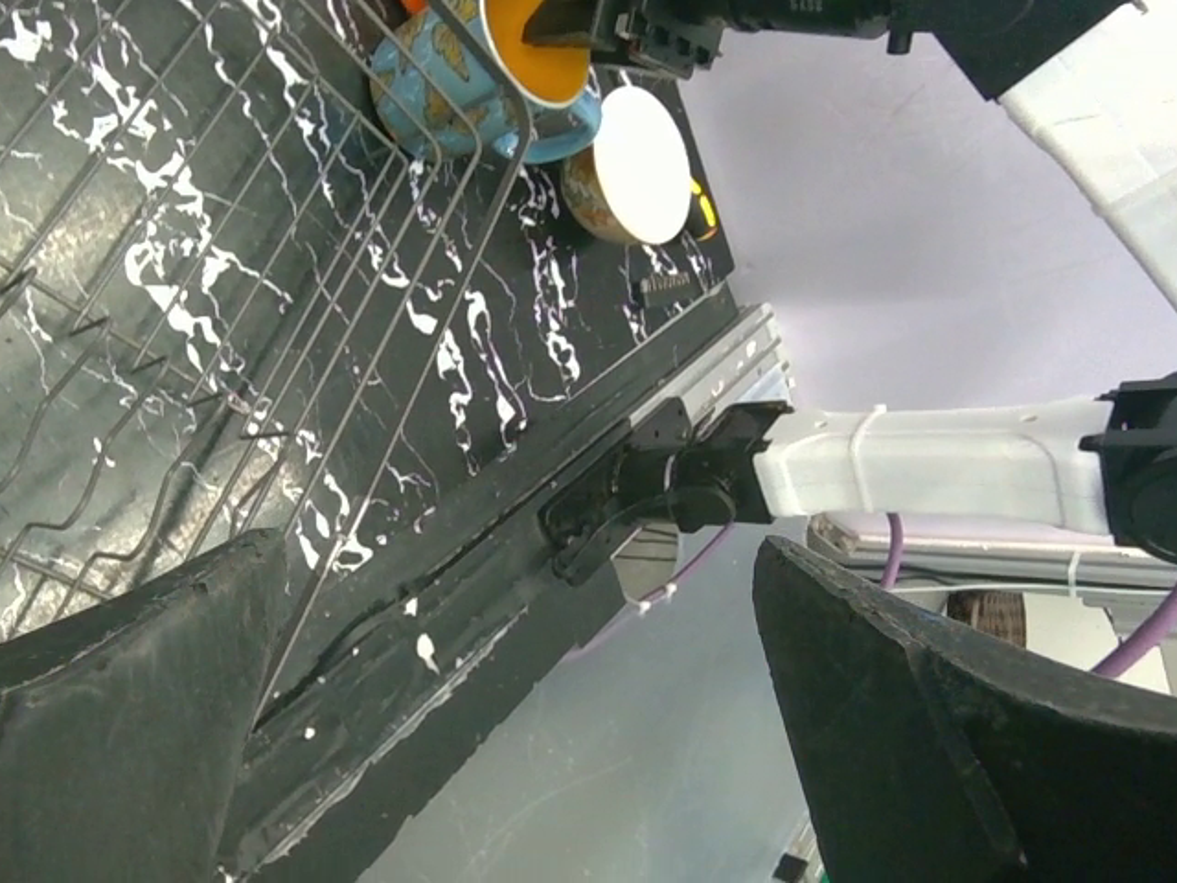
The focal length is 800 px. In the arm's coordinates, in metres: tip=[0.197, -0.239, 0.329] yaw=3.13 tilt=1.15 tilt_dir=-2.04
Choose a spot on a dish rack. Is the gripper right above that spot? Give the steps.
Dish rack: pixel (111, 234)
Going straight down, the gripper lands at: (50, 524)
Error right in the image ≈ 0.019 m
Error up in the image ≈ 0.143 m
Image right, in the arm's axes = (cos(yaw), sin(yaw)) = (cos(3.13), sin(3.13)) = (-1.000, 0.012)
Image up, in the arm's axes = (-sin(yaw), cos(yaw)) = (-0.012, -1.000)
Move = error right · image right + error up · image up = 0.019 · (-1.000, 0.012) + 0.143 · (-0.012, -1.000) = (-0.021, -0.143) m
New position = tip + move = (0.197, -0.239) + (-0.021, -0.143) = (0.176, -0.382) m
Distance to move = √((-0.021)² + (-0.143)²) = 0.145 m
Lined up (within 0.02 m)? 0.145 ≥ 0.02, so no
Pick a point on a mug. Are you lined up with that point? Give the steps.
Mug: pixel (545, 68)
Going straight down, the gripper lands at: (50, 524)
Error right in the image ≈ 0.219 m
Error up in the image ≈ 0.267 m
Image right, in the arm's axes = (cos(yaw), sin(yaw)) = (cos(3.13), sin(3.13)) = (-1.000, 0.012)
Image up, in the arm's axes = (-sin(yaw), cos(yaw)) = (-0.012, -1.000)
Move = error right · image right + error up · image up = 0.219 · (-1.000, 0.012) + 0.267 · (-0.012, -1.000) = (-0.222, -0.264) m
New position = tip + move = (0.197, -0.239) + (-0.222, -0.264) = (-0.025, -0.503) m
Distance to move = √((-0.222)² + (-0.264)²) = 0.345 m
Lined up (within 0.02 m)? 0.345 ≥ 0.02, so no
